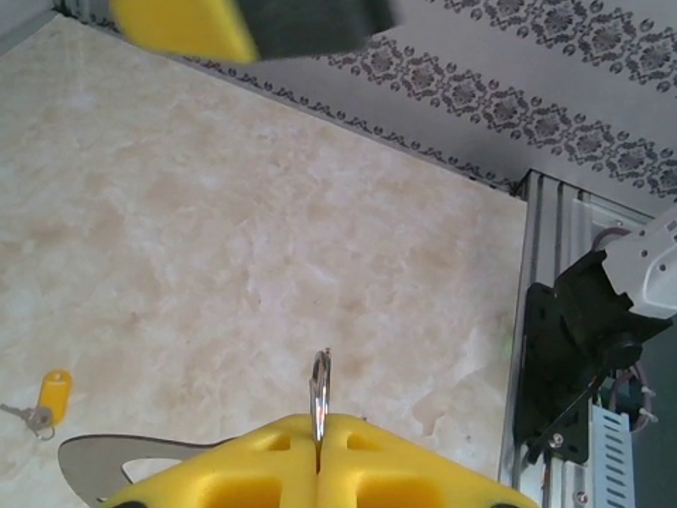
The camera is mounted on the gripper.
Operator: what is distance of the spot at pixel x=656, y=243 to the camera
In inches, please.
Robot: 17.4
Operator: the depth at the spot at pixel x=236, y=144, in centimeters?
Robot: 68.5
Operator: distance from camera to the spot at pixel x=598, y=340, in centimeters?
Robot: 48.6
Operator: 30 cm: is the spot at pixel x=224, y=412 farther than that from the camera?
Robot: yes
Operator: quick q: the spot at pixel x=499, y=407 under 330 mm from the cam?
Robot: no
